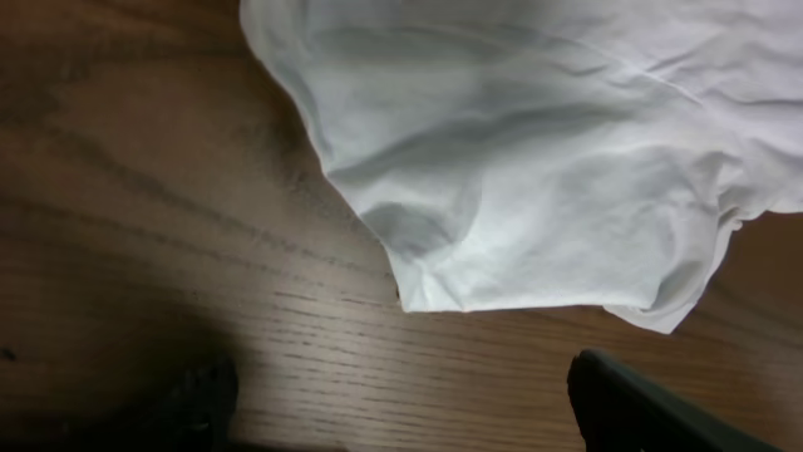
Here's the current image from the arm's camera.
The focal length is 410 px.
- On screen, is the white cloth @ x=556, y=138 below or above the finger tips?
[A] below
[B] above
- B
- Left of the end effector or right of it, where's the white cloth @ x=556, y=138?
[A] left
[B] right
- B
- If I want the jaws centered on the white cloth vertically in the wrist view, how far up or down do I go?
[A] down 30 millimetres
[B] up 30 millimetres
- B
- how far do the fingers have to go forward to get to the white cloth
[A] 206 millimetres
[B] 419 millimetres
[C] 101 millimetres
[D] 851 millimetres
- C
